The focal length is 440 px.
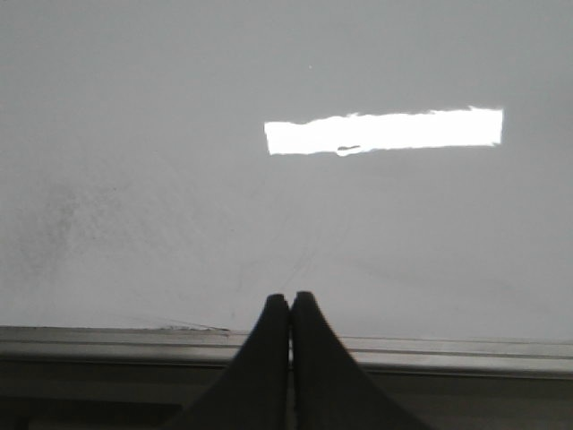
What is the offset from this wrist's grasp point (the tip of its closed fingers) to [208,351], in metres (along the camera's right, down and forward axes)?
(-0.054, 0.063, 0.168)

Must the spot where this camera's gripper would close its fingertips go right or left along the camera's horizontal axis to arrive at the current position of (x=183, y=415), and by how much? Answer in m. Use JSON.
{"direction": "left", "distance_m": 0.016}

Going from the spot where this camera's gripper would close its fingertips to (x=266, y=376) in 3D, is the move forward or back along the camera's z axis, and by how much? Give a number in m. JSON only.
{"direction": "back", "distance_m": 0.042}

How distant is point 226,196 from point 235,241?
3.5 centimetres

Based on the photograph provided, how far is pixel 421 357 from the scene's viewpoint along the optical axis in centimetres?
26.5

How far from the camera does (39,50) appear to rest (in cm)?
39.5

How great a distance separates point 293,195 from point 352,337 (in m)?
0.10

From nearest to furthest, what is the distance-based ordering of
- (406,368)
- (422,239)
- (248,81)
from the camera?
1. (406,368)
2. (422,239)
3. (248,81)

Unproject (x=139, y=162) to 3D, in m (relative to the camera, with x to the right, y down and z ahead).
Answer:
(-0.119, -0.034, 0.346)

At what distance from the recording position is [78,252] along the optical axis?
330 millimetres

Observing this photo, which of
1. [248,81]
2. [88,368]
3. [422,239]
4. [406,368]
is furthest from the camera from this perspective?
[248,81]

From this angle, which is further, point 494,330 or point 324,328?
point 494,330

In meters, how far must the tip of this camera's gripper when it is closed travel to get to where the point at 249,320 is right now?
0.18

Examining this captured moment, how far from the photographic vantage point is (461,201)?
29.4cm

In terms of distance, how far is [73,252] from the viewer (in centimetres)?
33.0

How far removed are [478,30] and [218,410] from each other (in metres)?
0.34

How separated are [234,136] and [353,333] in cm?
16.9

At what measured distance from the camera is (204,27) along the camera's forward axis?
374 millimetres

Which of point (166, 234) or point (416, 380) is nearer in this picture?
point (416, 380)

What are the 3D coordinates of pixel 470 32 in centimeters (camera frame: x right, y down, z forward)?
(13.5, -12.9, 33.1)

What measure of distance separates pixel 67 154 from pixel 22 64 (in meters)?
0.11

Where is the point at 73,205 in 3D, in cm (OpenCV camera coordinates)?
(-16.8, 0.0, 34.4)

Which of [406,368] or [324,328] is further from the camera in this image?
[406,368]

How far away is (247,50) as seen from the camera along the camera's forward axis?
1.184 ft

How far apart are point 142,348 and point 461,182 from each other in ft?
0.79

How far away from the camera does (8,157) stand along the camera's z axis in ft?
1.21

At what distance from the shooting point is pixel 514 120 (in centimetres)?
30.5
